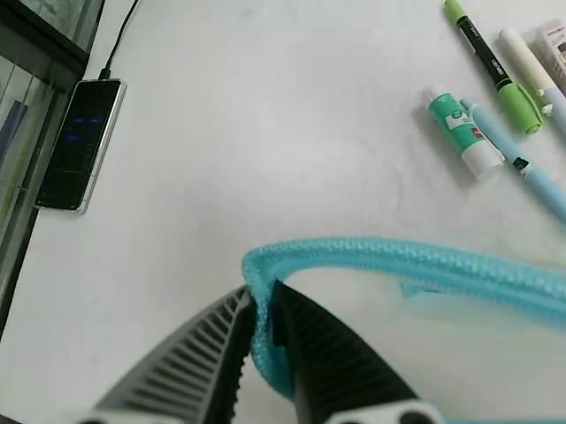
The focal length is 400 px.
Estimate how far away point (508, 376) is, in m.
0.222
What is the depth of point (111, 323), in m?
0.329
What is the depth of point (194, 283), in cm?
30.9
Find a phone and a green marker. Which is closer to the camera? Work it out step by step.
Phone: at (83, 137), depth ≈ 34.5 cm
Green marker: at (517, 102), depth ≈ 24.2 cm
Comparison: 24.2 < 34.5
Closer: green marker
